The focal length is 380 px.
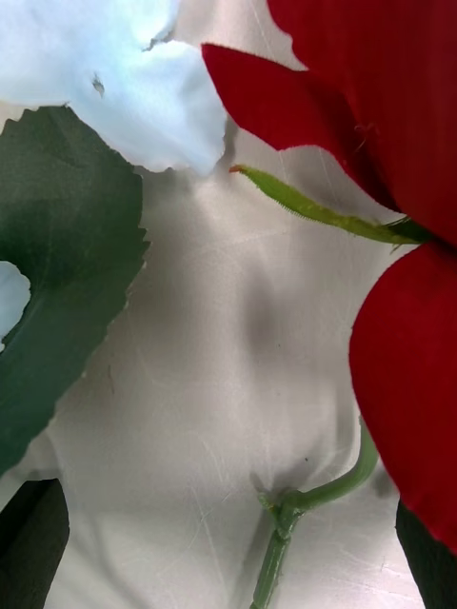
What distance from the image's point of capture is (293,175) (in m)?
0.07

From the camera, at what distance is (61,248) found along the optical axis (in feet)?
0.26

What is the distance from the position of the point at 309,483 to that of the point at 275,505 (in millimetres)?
12

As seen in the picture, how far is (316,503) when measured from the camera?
0.10 m

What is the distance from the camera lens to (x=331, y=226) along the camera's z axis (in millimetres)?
77

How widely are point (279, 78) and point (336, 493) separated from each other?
0.318ft

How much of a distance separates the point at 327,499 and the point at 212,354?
51 mm

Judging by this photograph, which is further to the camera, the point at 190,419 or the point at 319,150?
the point at 190,419

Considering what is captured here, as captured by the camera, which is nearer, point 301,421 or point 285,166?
point 285,166

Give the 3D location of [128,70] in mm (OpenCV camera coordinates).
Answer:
(-17, -43, 68)

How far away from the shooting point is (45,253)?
81mm

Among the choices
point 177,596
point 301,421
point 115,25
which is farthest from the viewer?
point 177,596

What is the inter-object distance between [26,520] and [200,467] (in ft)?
0.14

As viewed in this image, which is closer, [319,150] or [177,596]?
[319,150]

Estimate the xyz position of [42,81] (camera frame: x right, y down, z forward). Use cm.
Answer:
(-3.3, -4.1, 6.8)

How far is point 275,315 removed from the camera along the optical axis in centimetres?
8.4

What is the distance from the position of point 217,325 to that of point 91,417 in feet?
0.14

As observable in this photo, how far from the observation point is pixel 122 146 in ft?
0.24

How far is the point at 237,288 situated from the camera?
3.23 inches

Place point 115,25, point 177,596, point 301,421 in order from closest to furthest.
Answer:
point 115,25
point 301,421
point 177,596

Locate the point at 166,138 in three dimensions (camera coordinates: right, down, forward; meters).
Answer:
(-0.011, -0.032, 0.071)

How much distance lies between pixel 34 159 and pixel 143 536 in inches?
4.09

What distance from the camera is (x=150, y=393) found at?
9.2 centimetres
